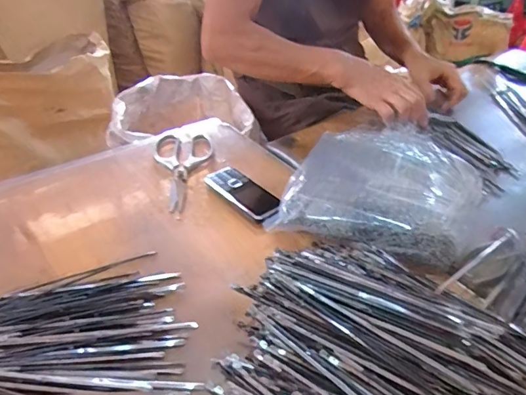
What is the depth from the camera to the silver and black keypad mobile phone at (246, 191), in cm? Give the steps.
Opposite edges: (212, 172), (273, 215)
True span across the view ≈ 10.4 cm
Span in pixels = √((273 - 212)² + (215 - 172)²) = 75 px
Focal length ≈ 420 px
Distance from the camera = focal length × true span / span in pixels = 420 × 10.4 / 75 = 58.2 cm
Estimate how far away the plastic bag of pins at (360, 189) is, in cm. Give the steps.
Opposite edges: (297, 168), (475, 209)
True span across the view ≈ 24.5 cm
Span in pixels = √((475 - 297)² + (209 - 168)²) = 183 px
Distance from the camera = focal length × true span / span in pixels = 420 × 24.5 / 183 = 56.2 cm
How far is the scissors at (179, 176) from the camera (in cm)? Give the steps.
Opposite edges: (208, 137), (169, 211)
True span across the view ≈ 12.7 cm
Span in pixels = √((208 - 169)² + (211 - 137)²) = 84 px
Distance from the camera = focal length × true span / span in pixels = 420 × 12.7 / 84 = 63.5 cm
